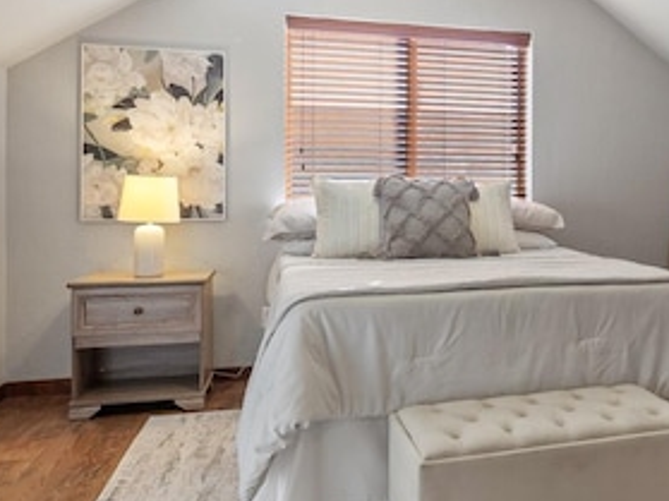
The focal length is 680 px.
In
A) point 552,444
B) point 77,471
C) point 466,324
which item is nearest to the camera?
point 552,444

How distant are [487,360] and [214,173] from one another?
2201mm

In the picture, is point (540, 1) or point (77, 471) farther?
point (540, 1)

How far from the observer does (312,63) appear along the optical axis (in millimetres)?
3974

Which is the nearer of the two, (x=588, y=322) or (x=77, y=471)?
(x=588, y=322)

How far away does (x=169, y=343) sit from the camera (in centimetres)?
370

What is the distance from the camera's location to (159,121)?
3.86 meters

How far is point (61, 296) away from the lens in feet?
13.0

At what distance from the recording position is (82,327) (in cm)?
346

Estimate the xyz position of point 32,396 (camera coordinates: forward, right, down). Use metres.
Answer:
(3.96, -1.44, 0.71)

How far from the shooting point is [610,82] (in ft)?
13.1

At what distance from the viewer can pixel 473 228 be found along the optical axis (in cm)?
331

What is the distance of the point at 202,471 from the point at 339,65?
7.51 feet

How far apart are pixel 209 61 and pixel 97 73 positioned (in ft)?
1.79

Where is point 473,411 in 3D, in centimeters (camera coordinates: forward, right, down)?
(200, 42, 47)

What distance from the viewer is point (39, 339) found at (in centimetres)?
396

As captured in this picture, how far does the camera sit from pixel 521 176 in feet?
13.5

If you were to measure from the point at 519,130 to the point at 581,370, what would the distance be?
90.1 inches

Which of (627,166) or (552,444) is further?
(627,166)

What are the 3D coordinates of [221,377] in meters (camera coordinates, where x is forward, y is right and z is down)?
(3.96, -0.55, 0.67)

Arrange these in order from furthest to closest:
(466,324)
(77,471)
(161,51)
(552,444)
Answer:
(161,51) → (77,471) → (466,324) → (552,444)

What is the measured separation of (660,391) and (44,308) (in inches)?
121

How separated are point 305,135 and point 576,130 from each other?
1.66 m
